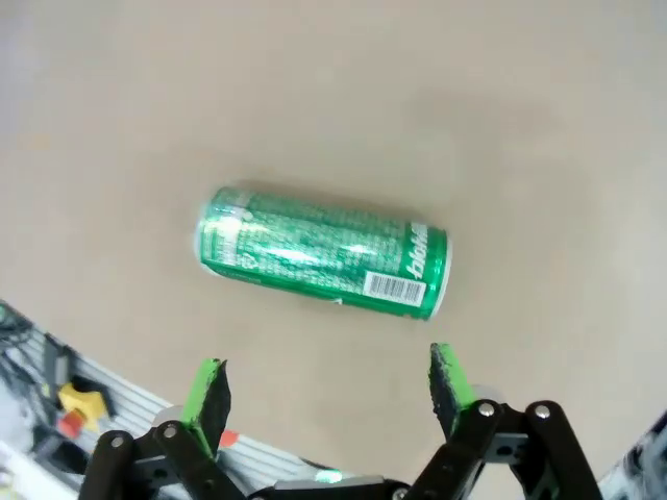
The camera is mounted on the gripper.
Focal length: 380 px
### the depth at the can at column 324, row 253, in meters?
0.184 m or so.

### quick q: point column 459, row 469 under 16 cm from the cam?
Yes.

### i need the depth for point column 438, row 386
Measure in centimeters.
12.7 cm or so.

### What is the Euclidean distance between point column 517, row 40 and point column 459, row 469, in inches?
approx 8.3 in

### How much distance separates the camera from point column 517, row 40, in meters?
About 0.170 m.

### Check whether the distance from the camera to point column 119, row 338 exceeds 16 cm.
Yes.

